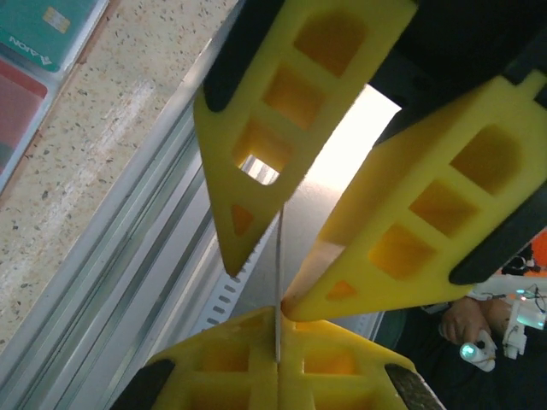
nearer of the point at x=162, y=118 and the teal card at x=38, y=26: The teal card at x=38, y=26
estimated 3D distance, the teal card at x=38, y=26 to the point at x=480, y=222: 0.214 metres
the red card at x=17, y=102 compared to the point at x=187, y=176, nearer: The red card at x=17, y=102
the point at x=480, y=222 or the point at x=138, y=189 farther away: The point at x=138, y=189
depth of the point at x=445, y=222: 0.066 metres
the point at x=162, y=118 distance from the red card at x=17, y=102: 0.090 metres
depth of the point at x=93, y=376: 0.234 metres
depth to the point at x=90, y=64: 0.198 metres
